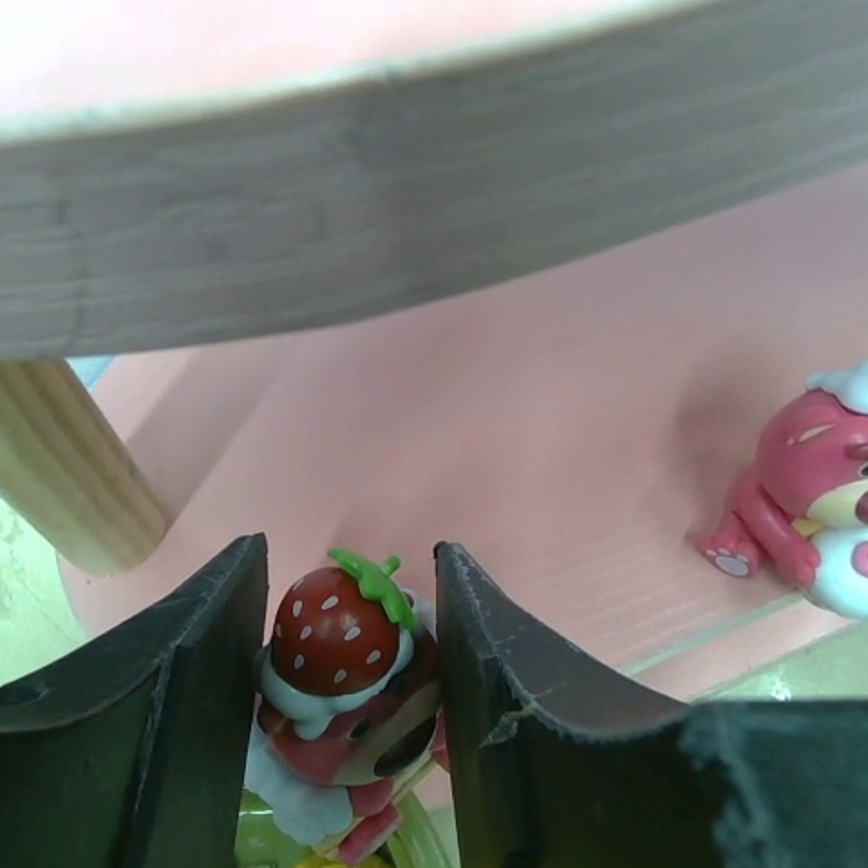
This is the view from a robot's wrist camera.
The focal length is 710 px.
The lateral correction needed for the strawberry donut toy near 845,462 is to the right.
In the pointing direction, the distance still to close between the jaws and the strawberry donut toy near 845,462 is 1.2 cm.
